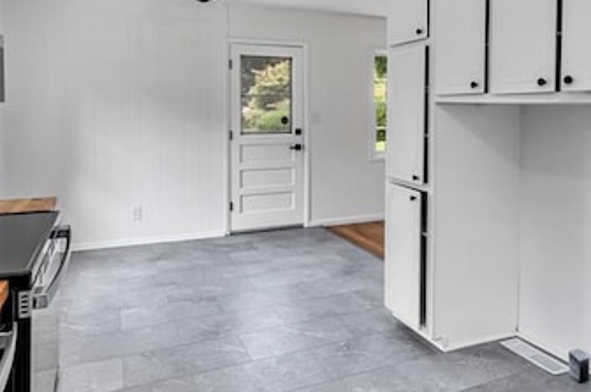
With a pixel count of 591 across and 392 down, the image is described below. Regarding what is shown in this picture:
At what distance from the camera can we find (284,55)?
514 cm

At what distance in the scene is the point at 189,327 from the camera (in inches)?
123

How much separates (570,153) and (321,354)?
164cm

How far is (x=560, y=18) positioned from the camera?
6.00 feet

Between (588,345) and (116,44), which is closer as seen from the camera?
(588,345)

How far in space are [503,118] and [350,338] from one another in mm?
1485

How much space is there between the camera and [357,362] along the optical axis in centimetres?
268

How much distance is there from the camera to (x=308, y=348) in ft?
9.28

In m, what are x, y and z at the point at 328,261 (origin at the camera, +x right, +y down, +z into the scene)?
(0.28, 0.52, 4.36)

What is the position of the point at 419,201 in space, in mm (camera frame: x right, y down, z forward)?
(666, 16, 2693)

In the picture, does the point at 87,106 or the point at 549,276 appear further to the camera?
the point at 87,106

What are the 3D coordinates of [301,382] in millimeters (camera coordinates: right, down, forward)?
(34, 857, 2511)

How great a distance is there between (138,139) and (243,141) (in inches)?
40.4

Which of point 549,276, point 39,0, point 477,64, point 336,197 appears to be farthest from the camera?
point 336,197

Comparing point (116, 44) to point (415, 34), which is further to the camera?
point (116, 44)

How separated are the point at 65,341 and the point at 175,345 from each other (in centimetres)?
61

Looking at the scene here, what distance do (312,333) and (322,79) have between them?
3065 millimetres

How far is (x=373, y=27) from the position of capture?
544 centimetres

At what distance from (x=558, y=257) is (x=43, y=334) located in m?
2.34

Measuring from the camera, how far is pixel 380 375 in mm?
2555

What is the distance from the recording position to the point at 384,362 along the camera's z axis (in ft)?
8.75

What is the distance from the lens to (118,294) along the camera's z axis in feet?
12.0

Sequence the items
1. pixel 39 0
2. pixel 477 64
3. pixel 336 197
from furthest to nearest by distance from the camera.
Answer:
pixel 336 197 > pixel 39 0 > pixel 477 64
